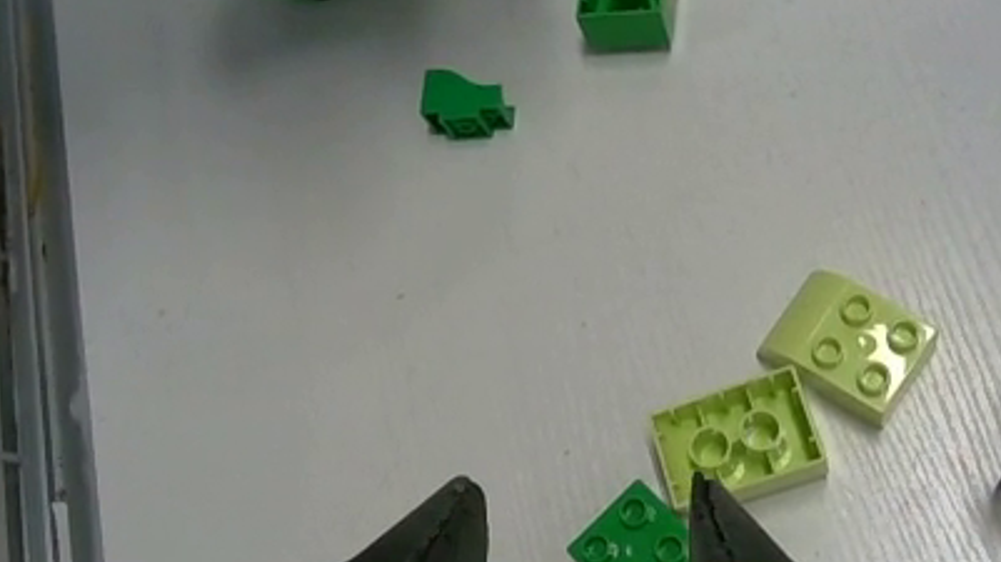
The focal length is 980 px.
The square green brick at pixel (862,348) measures 46 mm across.
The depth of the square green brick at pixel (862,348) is 296 mm.
